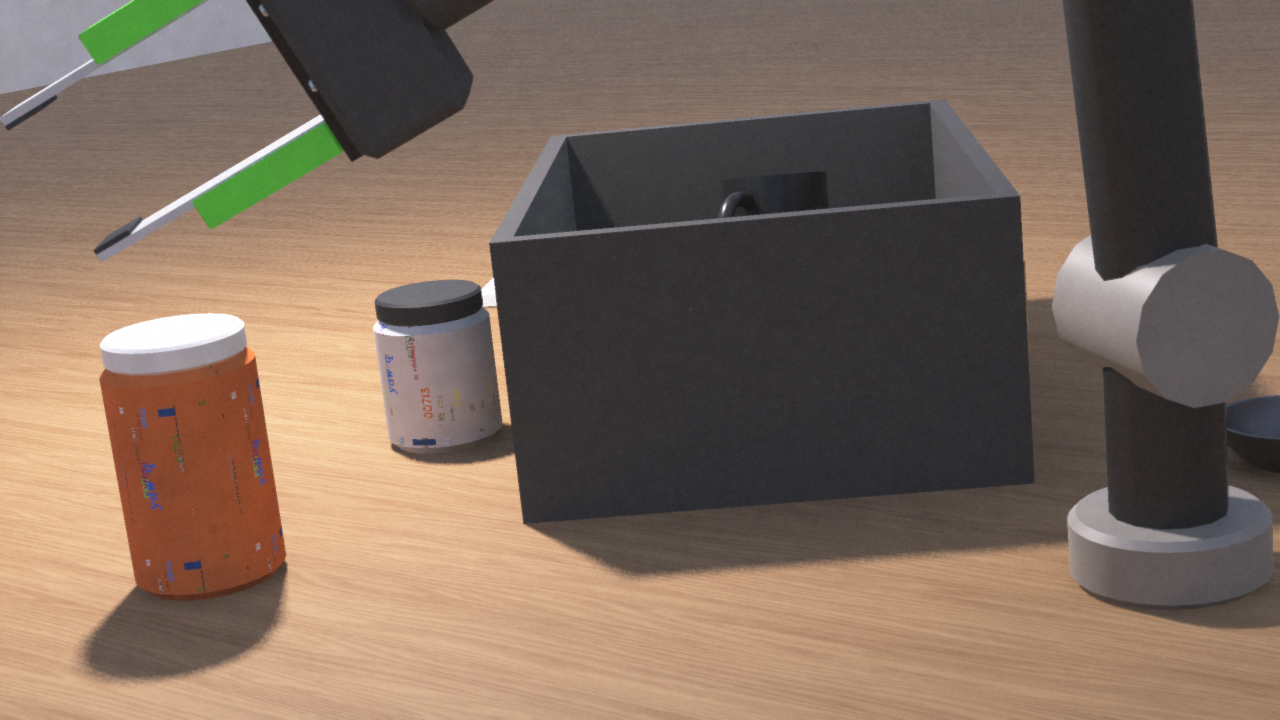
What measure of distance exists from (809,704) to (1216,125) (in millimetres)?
1535

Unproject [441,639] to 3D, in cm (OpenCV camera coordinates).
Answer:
(-10.1, 14.3, 100.0)

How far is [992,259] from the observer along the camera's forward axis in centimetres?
110.3

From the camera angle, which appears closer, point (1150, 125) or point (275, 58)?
point (1150, 125)

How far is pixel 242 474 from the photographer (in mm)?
1080

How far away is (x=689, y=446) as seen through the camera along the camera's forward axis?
1.141 meters

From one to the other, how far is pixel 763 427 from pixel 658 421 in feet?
0.200

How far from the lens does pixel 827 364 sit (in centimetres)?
112.4

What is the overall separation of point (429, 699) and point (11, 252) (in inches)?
57.41

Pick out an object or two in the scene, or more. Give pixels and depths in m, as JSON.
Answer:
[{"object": "jar", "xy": [191, 456], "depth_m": 1.063}]

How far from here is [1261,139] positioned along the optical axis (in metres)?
2.126

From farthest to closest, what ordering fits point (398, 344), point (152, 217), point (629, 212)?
point (629, 212)
point (398, 344)
point (152, 217)

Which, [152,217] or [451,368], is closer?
[152,217]

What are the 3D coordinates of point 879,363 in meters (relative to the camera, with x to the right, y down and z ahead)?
(0.137, 0.002, 1.122)

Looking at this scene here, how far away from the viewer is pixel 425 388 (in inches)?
50.93

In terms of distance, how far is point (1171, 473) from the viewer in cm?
94.4

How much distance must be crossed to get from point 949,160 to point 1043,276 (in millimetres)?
302

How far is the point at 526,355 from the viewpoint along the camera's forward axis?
3.709 ft
